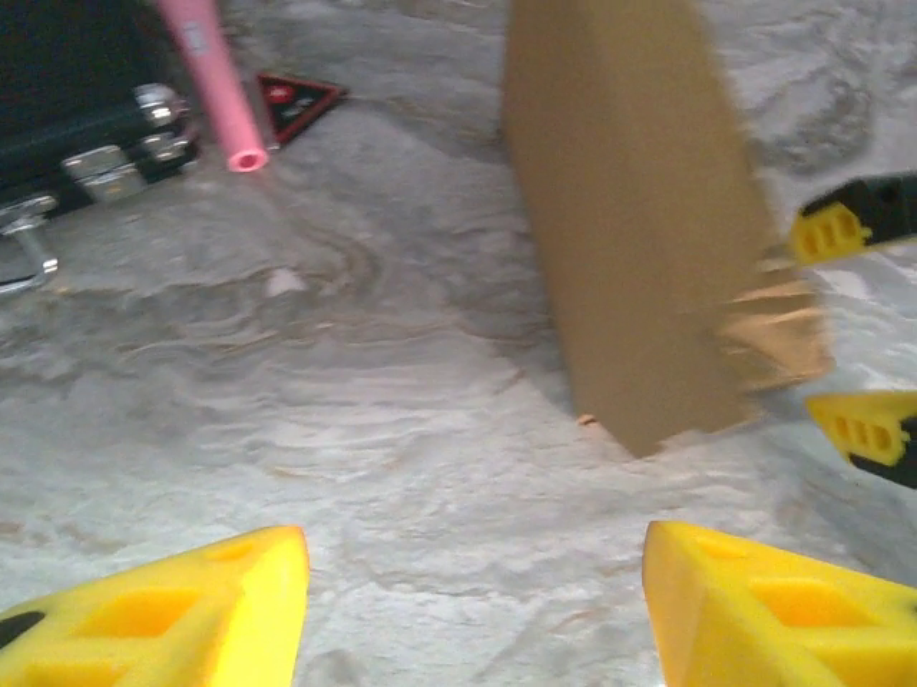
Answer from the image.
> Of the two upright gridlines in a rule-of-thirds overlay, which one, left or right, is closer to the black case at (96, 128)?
Left.
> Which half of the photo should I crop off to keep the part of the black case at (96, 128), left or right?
Right.
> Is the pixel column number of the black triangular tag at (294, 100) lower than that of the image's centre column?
Yes.
